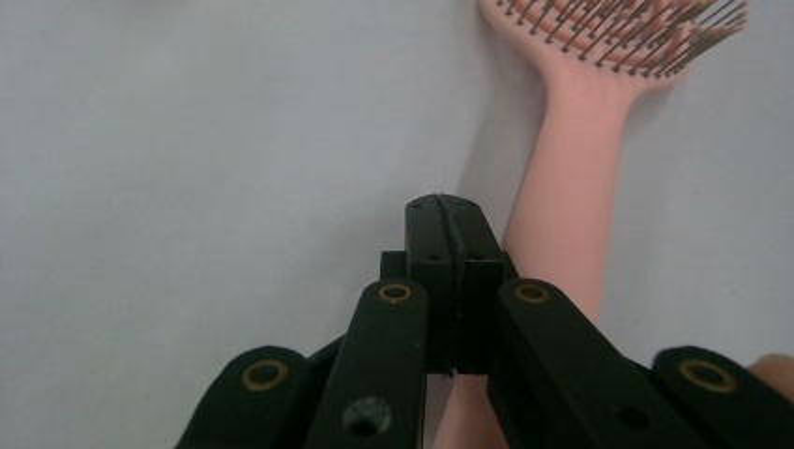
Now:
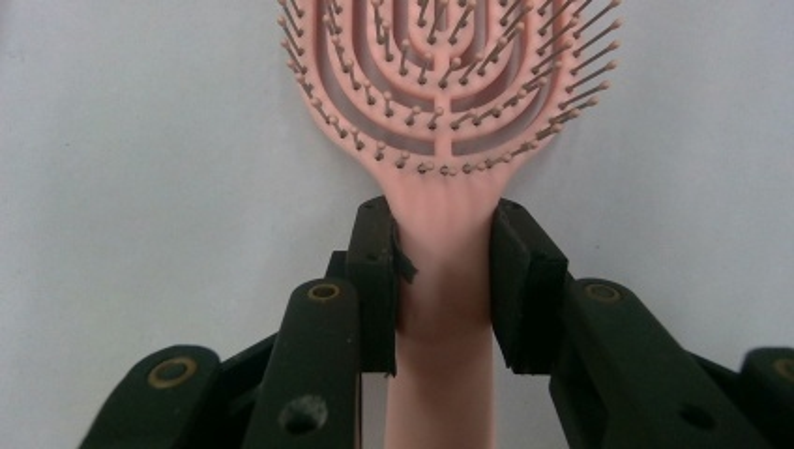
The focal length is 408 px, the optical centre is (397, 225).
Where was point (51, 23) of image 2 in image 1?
out of view
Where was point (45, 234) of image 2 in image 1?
[210, 86]
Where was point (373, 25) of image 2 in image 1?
out of view
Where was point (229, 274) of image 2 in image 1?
[373, 157]
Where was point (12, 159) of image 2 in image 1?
[204, 21]
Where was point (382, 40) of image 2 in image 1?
out of view
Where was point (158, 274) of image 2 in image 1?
[305, 143]
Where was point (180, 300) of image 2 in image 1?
[320, 171]
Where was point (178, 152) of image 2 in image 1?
[353, 49]
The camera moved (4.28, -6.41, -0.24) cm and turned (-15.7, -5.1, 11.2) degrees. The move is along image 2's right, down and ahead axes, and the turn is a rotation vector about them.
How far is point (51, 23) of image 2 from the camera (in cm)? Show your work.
Match in image 1: out of view, so can't triangulate
Depth by eye ≈ 10.8 cm
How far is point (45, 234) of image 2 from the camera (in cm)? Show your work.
Match in image 1: (210, 86)
Lens distortion: small
Corrected for the turn = (210, 86) rotated by (15.7, 5.1, -11.2) degrees = (195, -3)
Parallax in y = -3 − 234 = -237 px
Pixels from centre = -3 − 225 = -228 px
Depth = (focal length × move down − pixels from centre × move ahead) ÷ parallax = (408 × (-6.41) − (-228) × (-0.24)) ÷ (-237) = (-2615.28 − 54.72) ÷ (-237) = -2670 ÷ (-237) = 11.3 cm
